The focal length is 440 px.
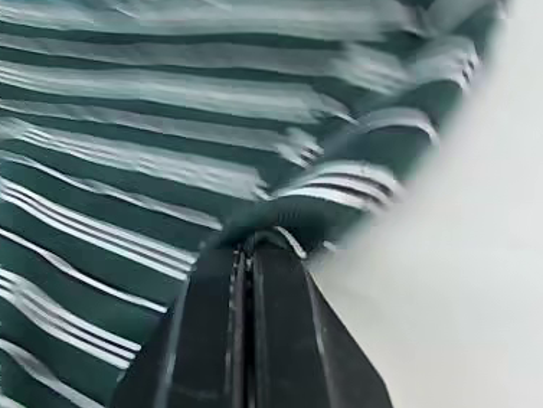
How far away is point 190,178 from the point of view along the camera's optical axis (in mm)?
168

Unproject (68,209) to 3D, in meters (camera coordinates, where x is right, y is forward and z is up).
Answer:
(-0.086, 0.179, -0.002)

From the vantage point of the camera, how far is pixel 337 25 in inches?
7.02

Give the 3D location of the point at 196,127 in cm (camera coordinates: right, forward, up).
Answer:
(-3.1, 18.3, 3.1)

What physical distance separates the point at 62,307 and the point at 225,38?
5.27 inches

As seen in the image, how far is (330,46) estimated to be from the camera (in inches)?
6.89

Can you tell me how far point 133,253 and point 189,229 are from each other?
0.078ft

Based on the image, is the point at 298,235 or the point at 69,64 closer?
the point at 298,235

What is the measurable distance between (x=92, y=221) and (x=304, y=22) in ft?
0.383

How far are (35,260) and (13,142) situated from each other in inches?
3.36

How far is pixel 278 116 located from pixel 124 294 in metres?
0.086

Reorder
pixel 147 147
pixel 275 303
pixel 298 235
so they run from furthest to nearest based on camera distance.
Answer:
1. pixel 147 147
2. pixel 298 235
3. pixel 275 303

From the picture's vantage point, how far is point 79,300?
0.505 feet

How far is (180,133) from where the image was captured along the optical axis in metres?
0.184

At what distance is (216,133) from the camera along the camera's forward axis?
17.7 centimetres

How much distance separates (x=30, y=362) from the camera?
146 mm

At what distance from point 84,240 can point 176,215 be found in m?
0.041

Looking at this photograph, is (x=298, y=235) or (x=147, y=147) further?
(x=147, y=147)

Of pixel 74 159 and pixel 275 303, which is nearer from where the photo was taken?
pixel 275 303

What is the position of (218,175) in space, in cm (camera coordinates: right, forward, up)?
(-2.0, 16.4, 1.1)

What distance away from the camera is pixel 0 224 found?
188mm

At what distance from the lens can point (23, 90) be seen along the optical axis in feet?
0.801

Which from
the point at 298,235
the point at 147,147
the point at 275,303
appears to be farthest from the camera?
the point at 147,147
